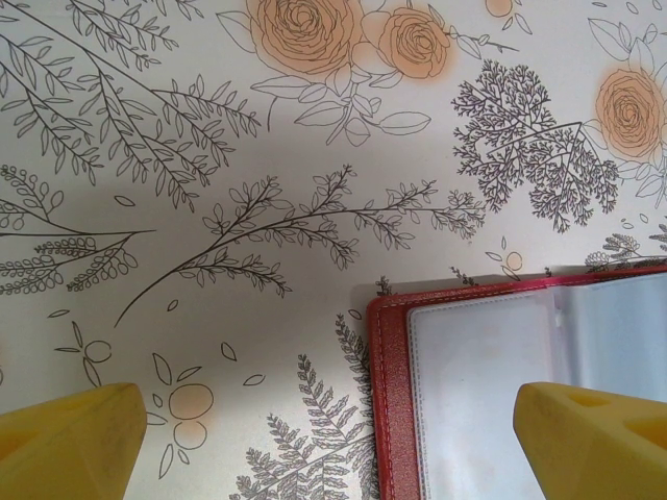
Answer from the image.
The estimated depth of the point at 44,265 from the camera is 113 mm.
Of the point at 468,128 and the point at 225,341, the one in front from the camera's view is the point at 225,341.
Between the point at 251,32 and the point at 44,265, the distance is 95 mm.
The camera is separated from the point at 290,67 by 135 mm.
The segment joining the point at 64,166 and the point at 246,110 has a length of 55 mm.
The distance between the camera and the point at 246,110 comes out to 130 mm.
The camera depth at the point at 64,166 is 115 mm.
